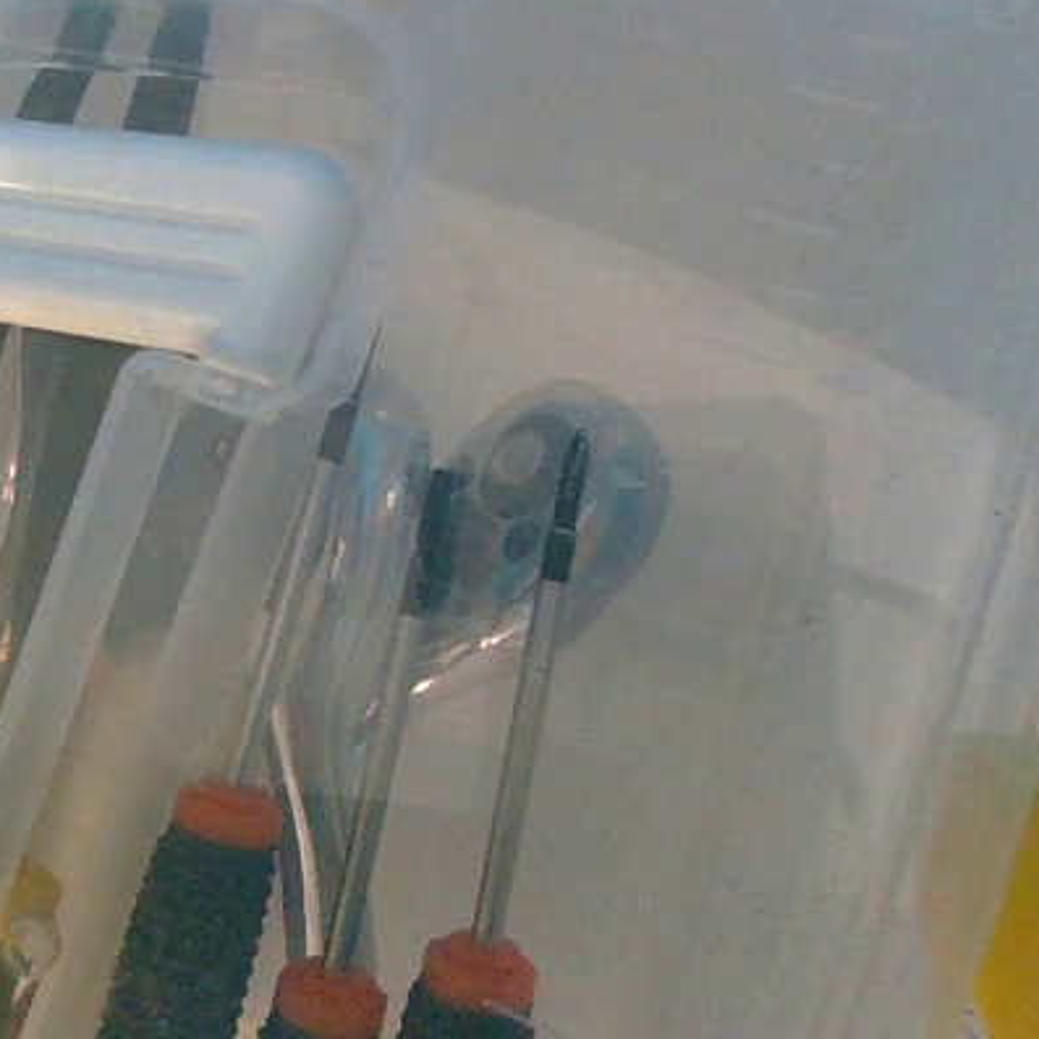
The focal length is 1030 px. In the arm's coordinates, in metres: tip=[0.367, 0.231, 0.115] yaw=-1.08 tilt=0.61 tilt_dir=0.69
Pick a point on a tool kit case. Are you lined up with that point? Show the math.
Tool kit case: pixel (736, 273)
Going straight down, the gripper lands at: (502, 676)
Offset right in the picture ≈ 0.046 m
Offset up in the picture ≈ 0.076 m
Picture right, in the arm's axes = (cos(yaw), sin(yaw)) = (cos(-1.08), sin(-1.08)) = (0.471, -0.882)
Picture up, in the arm's axes = (-sin(yaw), cos(yaw)) = (0.882, 0.471)
Move = offset right × picture right + offset up × picture up = 0.046 × (0.471, -0.882) + 0.076 × (0.882, 0.471) = (0.089, -0.005) m
Target = tip + move = (0.367, 0.231) + (0.089, -0.005) = (0.456, 0.226) m
Length of the move = √(0.089² + (-0.005)²) = 0.089 m
Lined up (within 0.02 m)? 0.089 ≥ 0.02, so no
